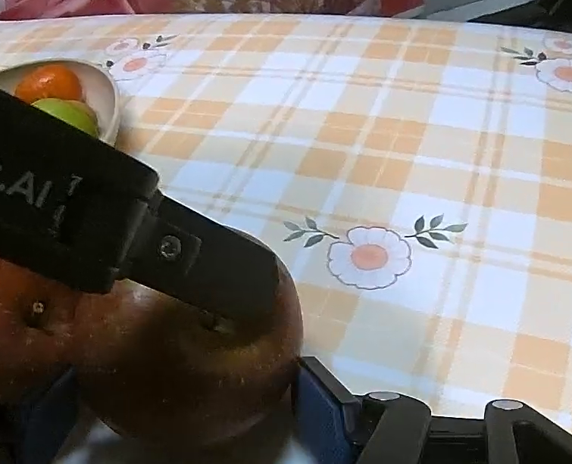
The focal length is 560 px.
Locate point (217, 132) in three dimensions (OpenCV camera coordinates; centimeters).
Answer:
(-3.4, -5.0, 28.3)

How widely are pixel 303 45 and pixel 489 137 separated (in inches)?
5.54

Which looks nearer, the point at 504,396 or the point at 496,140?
the point at 504,396

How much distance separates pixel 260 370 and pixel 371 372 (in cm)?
6.2

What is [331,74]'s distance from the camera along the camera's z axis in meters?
0.304

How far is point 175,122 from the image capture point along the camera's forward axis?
298 mm

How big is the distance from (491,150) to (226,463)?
0.170 meters

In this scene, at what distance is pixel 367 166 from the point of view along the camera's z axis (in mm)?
245

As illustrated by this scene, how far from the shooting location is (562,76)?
26.9cm

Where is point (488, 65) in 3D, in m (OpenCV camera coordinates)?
(0.113, -0.089, 0.287)

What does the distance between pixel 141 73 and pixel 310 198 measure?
0.567 feet

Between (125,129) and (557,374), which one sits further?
(125,129)

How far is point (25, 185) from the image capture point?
0.210 ft

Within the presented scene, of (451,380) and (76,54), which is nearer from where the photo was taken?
(451,380)

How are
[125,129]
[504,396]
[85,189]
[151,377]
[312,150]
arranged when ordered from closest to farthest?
[85,189], [151,377], [504,396], [312,150], [125,129]

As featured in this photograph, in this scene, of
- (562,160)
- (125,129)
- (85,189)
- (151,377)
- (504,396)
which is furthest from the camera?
(125,129)

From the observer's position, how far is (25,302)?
0.509 feet

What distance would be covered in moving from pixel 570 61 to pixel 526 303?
6.77 inches

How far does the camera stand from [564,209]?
0.680ft

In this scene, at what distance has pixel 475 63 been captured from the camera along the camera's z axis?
0.950 ft

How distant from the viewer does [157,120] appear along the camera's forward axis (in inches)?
11.87

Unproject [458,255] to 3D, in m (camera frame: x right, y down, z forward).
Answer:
(0.064, 0.008, 0.202)

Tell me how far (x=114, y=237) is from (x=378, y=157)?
187 mm
